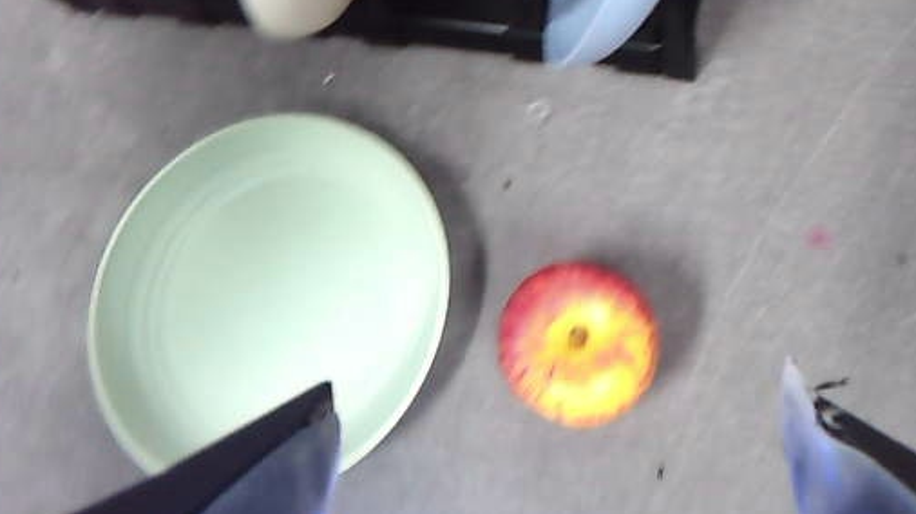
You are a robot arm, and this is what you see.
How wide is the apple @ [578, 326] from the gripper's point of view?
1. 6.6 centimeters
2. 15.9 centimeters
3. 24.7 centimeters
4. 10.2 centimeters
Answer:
1
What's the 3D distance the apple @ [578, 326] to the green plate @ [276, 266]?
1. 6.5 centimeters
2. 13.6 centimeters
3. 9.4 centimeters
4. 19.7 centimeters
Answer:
4
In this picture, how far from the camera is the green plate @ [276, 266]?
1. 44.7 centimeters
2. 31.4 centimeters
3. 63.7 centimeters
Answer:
1
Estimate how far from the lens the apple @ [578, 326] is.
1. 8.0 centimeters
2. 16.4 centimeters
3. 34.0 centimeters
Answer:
3
